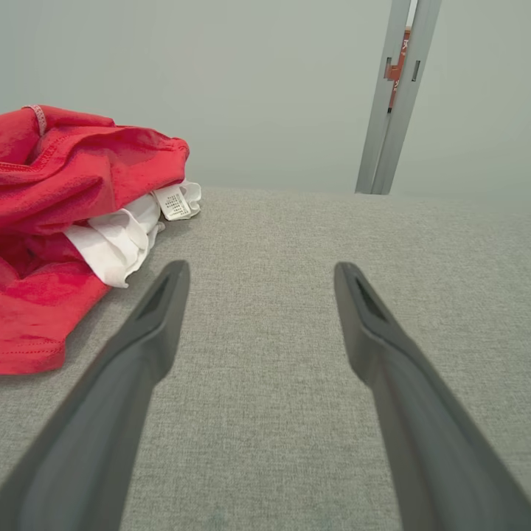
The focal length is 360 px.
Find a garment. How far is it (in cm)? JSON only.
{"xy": [26, 172], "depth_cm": 23.5}
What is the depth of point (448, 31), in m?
0.606
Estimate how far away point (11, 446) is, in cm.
18.5
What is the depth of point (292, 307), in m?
0.267
